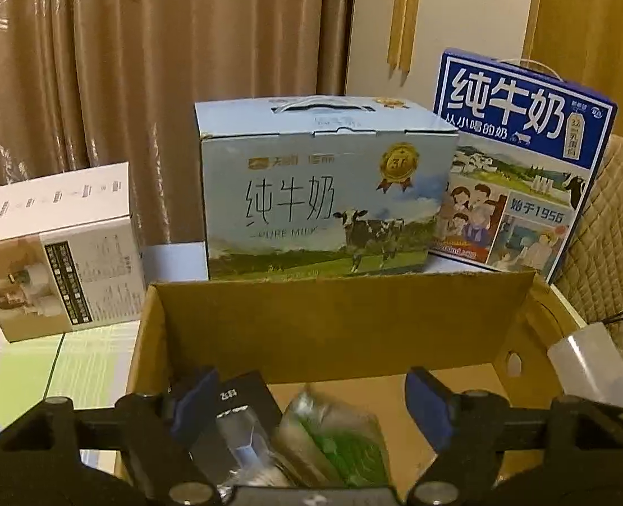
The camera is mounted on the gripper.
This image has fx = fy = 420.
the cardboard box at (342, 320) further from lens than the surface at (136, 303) nope
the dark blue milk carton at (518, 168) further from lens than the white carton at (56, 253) yep
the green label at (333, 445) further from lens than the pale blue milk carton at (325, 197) nope
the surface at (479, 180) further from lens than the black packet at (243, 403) yep
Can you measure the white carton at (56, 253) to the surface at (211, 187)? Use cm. 16.4cm
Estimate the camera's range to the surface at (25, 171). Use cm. 116.8cm
